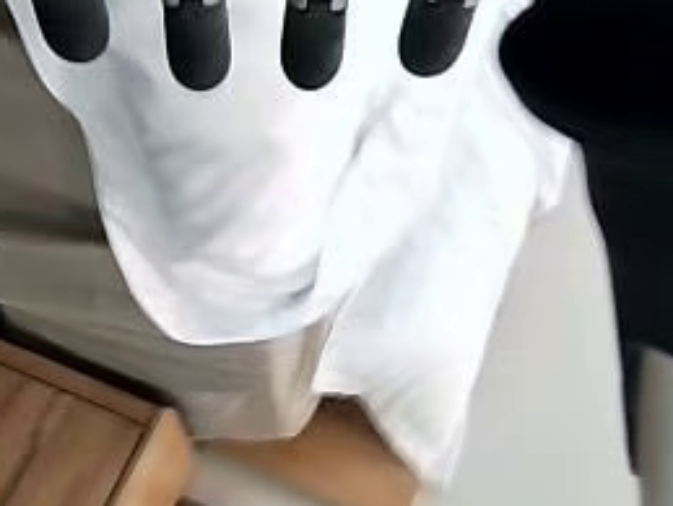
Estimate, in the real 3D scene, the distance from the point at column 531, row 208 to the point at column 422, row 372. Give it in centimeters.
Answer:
30.2cm
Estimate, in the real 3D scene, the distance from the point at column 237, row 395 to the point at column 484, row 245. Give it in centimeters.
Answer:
41.8cm
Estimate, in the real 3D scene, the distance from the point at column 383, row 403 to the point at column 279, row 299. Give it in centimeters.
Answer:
55.9cm
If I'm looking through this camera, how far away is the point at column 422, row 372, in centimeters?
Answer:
114.8cm
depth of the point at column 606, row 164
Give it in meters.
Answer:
0.084m
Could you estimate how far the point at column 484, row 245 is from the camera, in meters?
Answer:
1.156m
